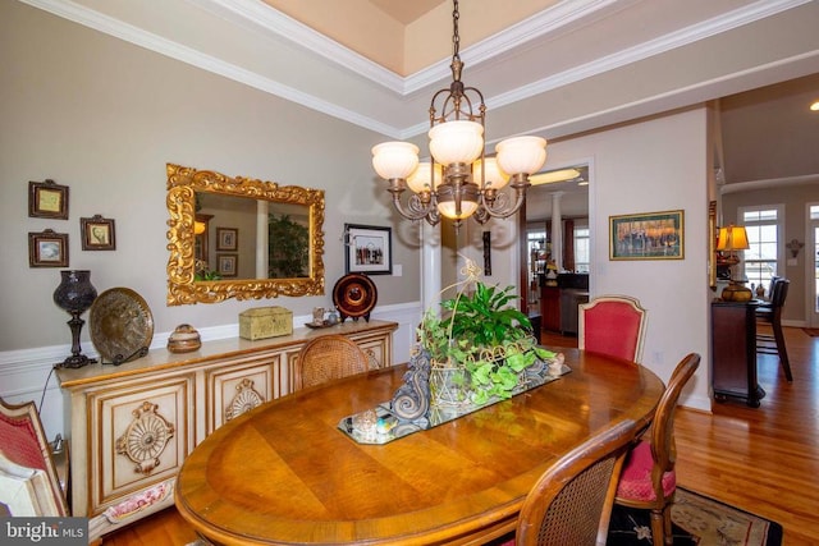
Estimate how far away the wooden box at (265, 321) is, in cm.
242.4
